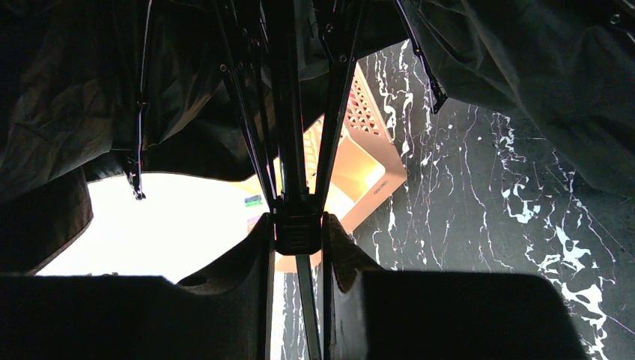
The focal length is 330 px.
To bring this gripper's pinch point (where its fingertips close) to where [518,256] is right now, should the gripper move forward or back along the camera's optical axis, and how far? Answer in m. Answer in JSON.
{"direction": "forward", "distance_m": 0.162}

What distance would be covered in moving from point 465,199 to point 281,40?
33.0 cm

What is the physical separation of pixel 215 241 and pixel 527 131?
2.165 ft

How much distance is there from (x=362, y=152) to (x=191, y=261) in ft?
1.572

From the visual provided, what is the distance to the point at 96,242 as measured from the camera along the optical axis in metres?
0.649

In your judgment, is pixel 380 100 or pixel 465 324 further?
pixel 380 100

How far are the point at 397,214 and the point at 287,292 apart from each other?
383 millimetres

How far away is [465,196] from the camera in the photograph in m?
0.376

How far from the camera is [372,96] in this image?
0.576m

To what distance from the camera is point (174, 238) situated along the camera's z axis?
0.723 m

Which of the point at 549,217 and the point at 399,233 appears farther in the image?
the point at 399,233

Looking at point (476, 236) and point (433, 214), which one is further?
point (433, 214)

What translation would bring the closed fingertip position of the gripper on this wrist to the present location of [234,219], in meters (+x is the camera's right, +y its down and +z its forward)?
(-0.198, 0.071, 0.653)

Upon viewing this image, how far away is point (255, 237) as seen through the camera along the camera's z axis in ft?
0.360

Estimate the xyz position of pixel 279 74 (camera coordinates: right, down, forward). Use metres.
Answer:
(-0.013, -0.037, 0.112)

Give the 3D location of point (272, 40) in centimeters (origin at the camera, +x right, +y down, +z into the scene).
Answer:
(-1.5, -4.8, 10.9)

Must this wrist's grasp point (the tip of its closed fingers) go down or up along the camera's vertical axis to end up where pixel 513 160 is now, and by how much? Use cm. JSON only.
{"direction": "up", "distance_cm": 4.1}

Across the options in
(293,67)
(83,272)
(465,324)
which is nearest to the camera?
(465,324)

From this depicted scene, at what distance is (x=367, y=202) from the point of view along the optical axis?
1.626 ft

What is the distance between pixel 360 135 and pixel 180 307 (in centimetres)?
44.3

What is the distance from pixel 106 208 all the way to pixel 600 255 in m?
0.787

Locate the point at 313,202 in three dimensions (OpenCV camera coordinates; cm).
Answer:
(-0.2, 0.8, 13.1)

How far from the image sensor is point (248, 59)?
0.374 feet

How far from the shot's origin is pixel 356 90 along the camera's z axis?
0.588 meters

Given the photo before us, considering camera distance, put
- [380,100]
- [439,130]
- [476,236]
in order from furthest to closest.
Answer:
[380,100] > [439,130] > [476,236]

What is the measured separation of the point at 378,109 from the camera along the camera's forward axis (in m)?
0.555

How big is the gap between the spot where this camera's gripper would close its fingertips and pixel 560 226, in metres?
0.261
